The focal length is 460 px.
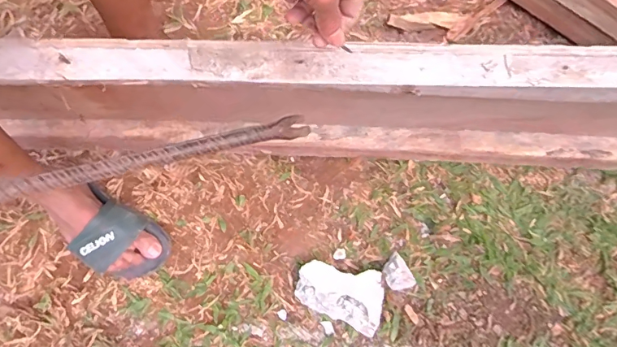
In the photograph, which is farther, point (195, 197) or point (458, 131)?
point (195, 197)

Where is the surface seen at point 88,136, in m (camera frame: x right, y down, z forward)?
(-0.366, -0.061, 0.757)

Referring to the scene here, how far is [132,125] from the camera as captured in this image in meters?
0.756

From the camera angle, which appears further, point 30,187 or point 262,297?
point 262,297

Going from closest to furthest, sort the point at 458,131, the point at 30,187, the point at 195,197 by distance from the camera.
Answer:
the point at 30,187, the point at 458,131, the point at 195,197

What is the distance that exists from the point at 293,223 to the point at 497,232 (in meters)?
0.369

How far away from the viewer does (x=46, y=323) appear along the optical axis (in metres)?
0.746

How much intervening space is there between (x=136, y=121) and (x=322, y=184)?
1.100ft

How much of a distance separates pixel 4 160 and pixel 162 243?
26.1 cm

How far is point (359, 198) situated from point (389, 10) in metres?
0.424

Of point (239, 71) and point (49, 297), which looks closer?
point (239, 71)

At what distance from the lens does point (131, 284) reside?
29.99 inches

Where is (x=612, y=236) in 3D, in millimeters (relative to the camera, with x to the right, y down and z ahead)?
(550, 115, 823)

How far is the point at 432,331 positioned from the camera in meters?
0.750

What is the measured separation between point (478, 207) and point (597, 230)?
0.217 m

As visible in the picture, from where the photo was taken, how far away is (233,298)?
2.519 ft

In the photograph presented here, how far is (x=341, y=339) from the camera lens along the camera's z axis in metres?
0.739

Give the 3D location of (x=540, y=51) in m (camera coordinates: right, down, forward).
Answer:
(0.256, -0.134, 0.500)

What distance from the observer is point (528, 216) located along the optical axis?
0.830m

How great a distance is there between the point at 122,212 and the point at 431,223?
1.749 ft

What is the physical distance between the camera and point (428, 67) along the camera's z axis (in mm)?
503

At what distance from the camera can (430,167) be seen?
0.860 meters

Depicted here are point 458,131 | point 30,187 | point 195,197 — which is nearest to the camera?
point 30,187
